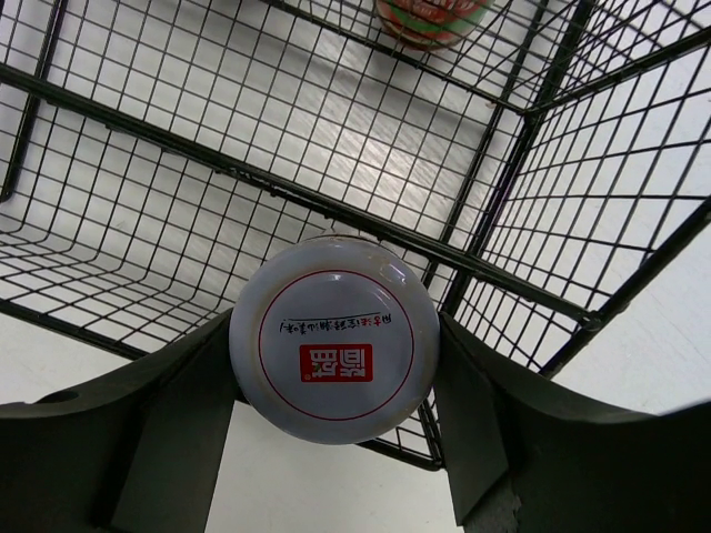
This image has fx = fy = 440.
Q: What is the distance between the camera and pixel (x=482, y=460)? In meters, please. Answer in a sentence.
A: Pixel (x=482, y=460) has a depth from the camera of 0.089 m.
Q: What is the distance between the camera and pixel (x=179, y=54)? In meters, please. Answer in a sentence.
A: Pixel (x=179, y=54) has a depth from the camera of 0.235 m.
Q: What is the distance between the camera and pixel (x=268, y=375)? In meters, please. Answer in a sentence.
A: Pixel (x=268, y=375) has a depth from the camera of 0.124 m.
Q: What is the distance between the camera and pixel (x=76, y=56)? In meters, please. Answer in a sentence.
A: Pixel (x=76, y=56) has a depth from the camera of 0.234 m.
